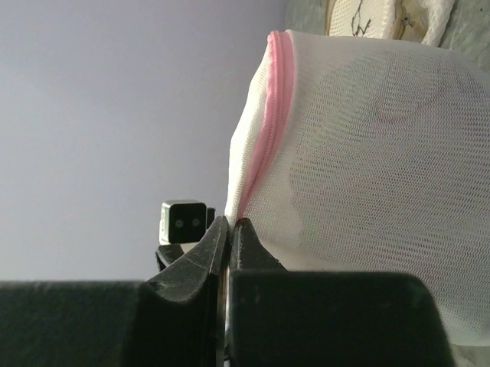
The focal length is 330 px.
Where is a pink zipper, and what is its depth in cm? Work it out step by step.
Pixel: (279, 40)
Opposite edges: (259, 182), (286, 32)
Span in the image = sqrt((286 - 259)^2 + (182 - 32)^2) = 152 px
Real span: about 6.7 cm
Distance = focal length * real span / span in the image = 330 * 6.7 / 152 = 14.5 cm
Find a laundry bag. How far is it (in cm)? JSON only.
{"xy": [398, 164], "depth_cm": 13.8}
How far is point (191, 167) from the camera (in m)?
0.83
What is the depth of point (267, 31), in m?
0.88
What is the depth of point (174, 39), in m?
0.84
